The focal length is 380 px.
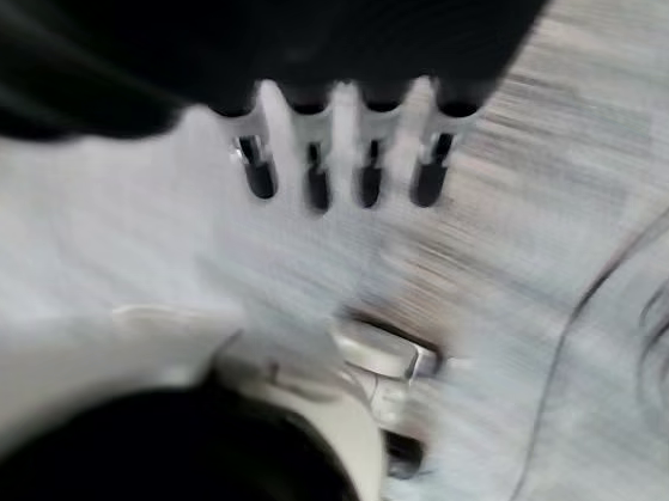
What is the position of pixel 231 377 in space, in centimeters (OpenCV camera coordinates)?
(-6.0, 7.4, 21.8)

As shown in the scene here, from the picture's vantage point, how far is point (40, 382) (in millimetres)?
170

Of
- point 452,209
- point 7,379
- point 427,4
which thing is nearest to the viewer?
point 427,4

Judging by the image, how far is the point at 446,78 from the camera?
6.3 centimetres

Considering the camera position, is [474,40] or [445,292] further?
[445,292]

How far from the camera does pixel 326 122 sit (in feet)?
0.395

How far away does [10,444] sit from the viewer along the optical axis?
132mm

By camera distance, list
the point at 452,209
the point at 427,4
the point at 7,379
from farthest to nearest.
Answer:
the point at 452,209 > the point at 7,379 > the point at 427,4

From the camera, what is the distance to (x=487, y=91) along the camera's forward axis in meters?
0.070

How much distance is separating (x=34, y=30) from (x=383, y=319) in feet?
2.008

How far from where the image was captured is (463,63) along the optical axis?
0.059 meters

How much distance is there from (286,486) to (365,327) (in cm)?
44.3

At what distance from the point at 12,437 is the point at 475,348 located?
569mm

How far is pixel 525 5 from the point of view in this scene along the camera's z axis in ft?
0.171

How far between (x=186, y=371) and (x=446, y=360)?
47.8 cm

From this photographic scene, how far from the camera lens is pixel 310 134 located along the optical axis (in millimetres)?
134

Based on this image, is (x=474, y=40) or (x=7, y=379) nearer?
(x=474, y=40)

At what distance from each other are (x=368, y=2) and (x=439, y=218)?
0.570 meters

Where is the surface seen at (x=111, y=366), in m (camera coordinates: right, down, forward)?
(-0.114, 0.060, 0.190)

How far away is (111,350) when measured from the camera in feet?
0.679

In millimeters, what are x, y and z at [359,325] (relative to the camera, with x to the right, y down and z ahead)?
(42, 127, 628)

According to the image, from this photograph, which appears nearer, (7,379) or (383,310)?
(7,379)

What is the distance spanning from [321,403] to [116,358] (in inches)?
5.07
